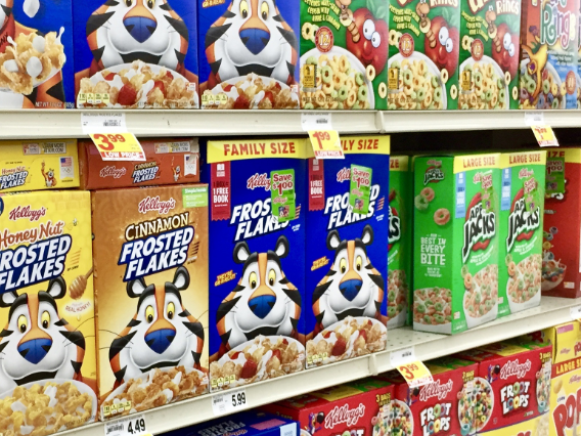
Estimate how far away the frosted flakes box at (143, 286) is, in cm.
148.7
